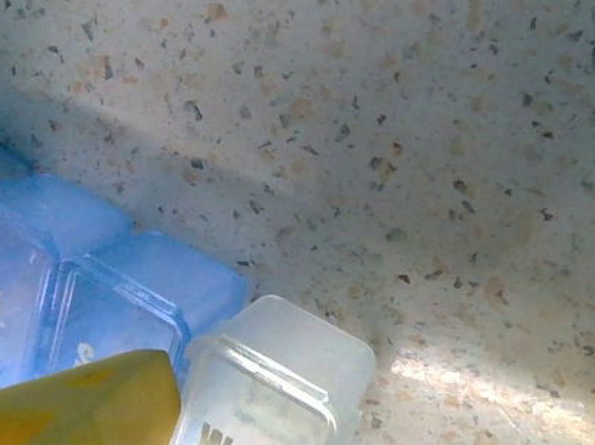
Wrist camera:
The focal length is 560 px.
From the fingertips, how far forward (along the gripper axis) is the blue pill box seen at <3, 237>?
0.020 m forward.
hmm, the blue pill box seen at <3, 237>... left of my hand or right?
Confirmed: left.
